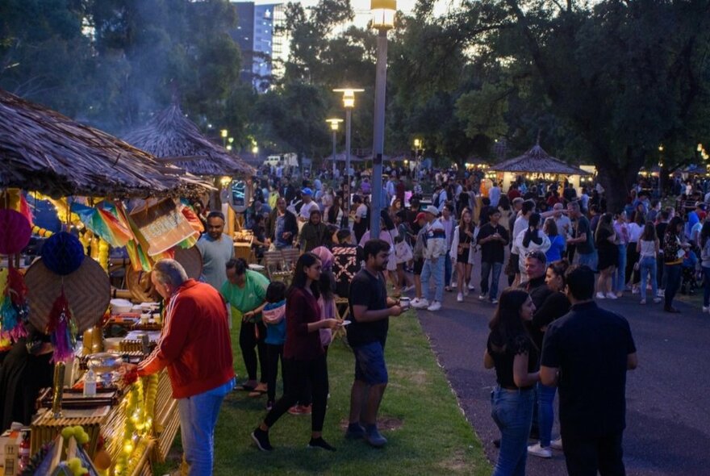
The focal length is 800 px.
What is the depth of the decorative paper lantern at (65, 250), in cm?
558.2
